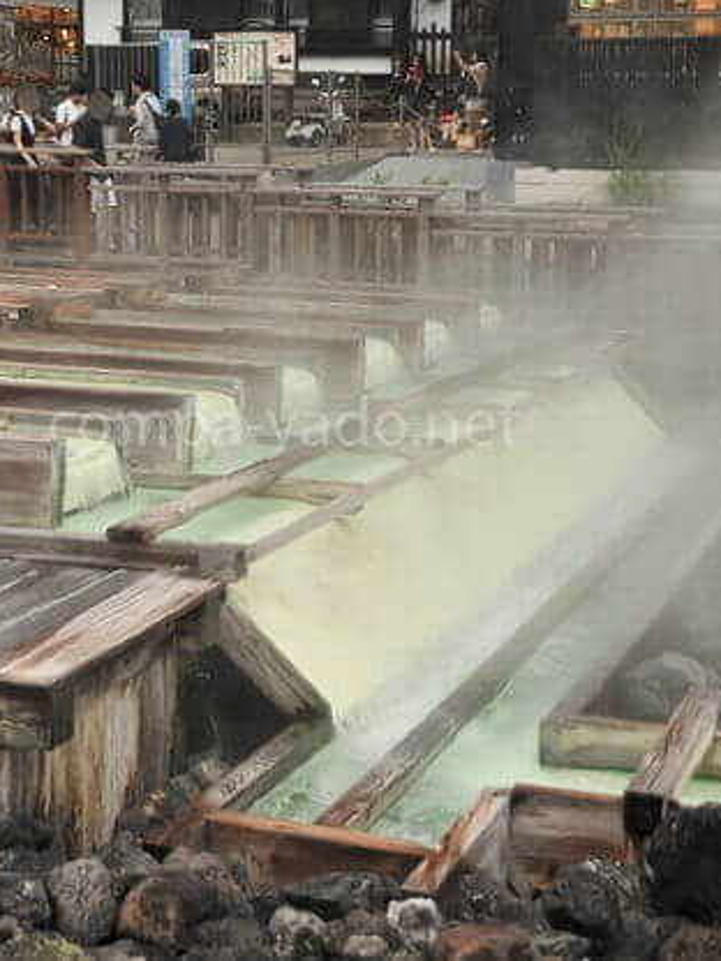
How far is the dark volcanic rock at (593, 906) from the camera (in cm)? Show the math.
Edge pixels: (552, 874), (641, 927)
Actual size ≈ 23.6 cm
Size in the image = √((641 − 552)² + (927 − 874)²) = 104 px
Focal length ≈ 1640 px
Distance = focal length × actual size ÷ size in the image = 1640 × 23.6 ÷ 104 = 372.2 cm
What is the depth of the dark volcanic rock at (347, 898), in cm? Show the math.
Edge pixels: (282, 903), (395, 883)
Actual size ≈ 26.7 cm
Size in the image = √((395 − 282)² + (903 − 883)²) = 115 px
Distance = focal length × actual size ÷ size in the image = 1640 × 26.7 ÷ 115 = 380.8 cm
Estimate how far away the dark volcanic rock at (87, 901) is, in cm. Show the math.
Edge pixels: (84, 857), (84, 945)
Actual size ≈ 20.4 cm
Size in the image = 945 − 857 = 88 px
Distance = focal length × actual size ÷ size in the image = 1640 × 20.4 ÷ 88 = 380.2 cm
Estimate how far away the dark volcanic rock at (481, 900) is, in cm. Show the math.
Edge pixels: (438, 899), (533, 910)
Actual size ≈ 22.3 cm
Size in the image = √((533 − 438)² + (910 − 899)²) = 96 px
Distance = focal length × actual size ÷ size in the image = 1640 × 22.3 ÷ 96 = 381.0 cm
